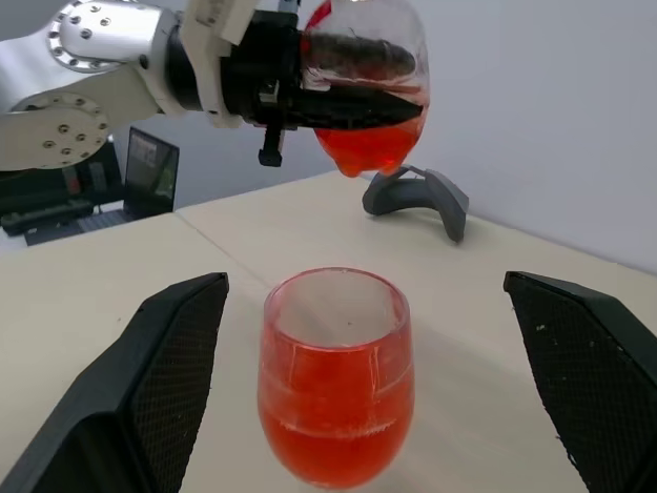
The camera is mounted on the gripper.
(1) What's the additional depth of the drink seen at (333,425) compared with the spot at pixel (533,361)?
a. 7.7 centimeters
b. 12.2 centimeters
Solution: a
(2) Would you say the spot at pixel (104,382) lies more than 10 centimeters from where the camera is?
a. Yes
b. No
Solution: b
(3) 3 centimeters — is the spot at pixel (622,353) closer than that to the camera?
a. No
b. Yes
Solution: a
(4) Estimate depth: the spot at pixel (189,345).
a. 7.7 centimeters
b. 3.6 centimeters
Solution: a
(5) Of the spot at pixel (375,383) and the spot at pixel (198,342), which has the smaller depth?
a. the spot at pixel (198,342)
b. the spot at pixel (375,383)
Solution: a
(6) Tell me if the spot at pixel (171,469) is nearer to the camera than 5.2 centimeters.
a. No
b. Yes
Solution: a
